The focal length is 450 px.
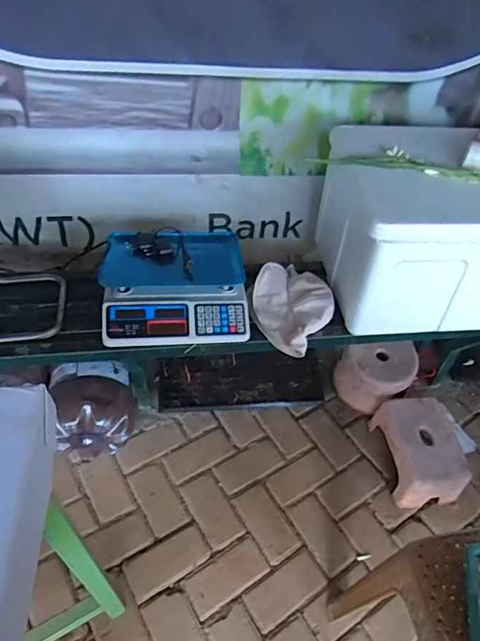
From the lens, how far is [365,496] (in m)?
1.242

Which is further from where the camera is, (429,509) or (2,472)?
(429,509)

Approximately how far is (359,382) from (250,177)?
0.683 metres

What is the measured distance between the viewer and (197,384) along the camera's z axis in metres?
1.423

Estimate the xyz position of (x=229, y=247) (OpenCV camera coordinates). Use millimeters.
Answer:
(-23, -178, 1119)

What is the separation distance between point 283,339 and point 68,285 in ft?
1.798

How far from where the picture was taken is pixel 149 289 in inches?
41.38

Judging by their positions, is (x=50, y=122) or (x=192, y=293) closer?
(x=192, y=293)

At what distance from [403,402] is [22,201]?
1.204 m

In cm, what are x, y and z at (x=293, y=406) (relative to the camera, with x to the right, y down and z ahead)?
(17.1, 27.3, 141.4)

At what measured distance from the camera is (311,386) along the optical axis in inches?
56.85

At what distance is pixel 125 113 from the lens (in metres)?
1.212

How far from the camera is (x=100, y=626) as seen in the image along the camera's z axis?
101.1 cm

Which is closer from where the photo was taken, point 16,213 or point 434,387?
point 16,213

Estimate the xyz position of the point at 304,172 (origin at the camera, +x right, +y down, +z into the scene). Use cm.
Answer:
(19.0, -42.6, 130.8)

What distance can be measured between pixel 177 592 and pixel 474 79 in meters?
1.516

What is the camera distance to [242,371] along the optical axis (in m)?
1.468

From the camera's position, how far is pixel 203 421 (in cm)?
137.2

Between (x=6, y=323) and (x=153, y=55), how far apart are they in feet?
2.408

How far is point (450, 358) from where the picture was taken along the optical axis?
140.0 centimetres

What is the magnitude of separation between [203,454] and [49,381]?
470mm

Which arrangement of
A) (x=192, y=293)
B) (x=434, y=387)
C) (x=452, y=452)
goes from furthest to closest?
(x=434, y=387) > (x=452, y=452) > (x=192, y=293)

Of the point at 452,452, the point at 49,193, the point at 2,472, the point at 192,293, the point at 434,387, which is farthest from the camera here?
the point at 434,387
